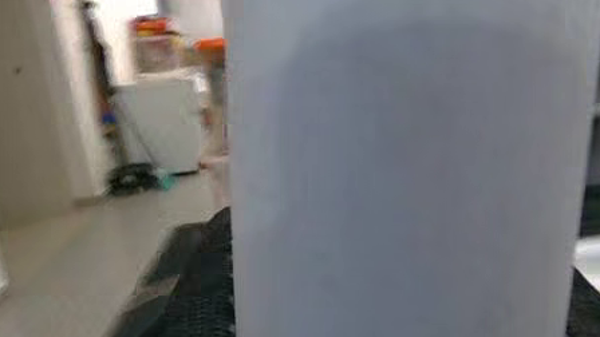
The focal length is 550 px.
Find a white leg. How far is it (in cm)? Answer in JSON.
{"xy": [415, 203], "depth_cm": 5.4}
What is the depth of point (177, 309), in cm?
6.6
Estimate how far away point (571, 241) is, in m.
0.061
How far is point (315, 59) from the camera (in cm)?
5.6
